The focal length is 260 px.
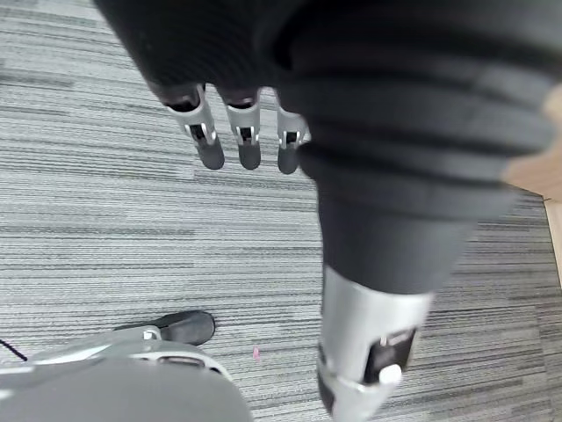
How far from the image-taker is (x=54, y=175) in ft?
1.814

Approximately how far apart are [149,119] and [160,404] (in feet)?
2.108

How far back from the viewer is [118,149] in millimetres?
589

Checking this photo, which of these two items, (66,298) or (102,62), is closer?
(66,298)

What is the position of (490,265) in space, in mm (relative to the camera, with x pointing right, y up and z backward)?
(575, -138, -759)

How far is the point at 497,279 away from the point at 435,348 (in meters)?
0.285

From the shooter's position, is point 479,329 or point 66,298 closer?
point 66,298

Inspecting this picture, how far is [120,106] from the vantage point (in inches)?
23.94

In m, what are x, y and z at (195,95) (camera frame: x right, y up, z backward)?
(-0.036, 0.047, -0.103)

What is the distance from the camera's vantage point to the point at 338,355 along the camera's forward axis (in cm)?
7.8

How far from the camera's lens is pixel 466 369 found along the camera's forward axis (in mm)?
686

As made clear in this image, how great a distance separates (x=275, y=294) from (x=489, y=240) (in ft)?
2.117

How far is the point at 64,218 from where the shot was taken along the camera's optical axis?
542 mm

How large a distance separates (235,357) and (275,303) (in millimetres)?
136

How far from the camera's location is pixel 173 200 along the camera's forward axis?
1.944 feet

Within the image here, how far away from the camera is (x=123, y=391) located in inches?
4.73

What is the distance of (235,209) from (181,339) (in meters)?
0.288

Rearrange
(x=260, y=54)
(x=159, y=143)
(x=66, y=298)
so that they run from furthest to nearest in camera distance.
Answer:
(x=159, y=143) > (x=66, y=298) > (x=260, y=54)

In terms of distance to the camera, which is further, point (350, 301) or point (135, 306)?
point (135, 306)

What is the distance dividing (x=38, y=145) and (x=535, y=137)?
0.780 metres

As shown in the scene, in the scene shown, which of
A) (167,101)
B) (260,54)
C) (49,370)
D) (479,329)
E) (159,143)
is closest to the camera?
(260,54)

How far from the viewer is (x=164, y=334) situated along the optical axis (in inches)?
20.13

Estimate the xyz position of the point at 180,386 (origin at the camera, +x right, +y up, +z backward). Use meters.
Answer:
(-0.058, -0.090, -0.141)
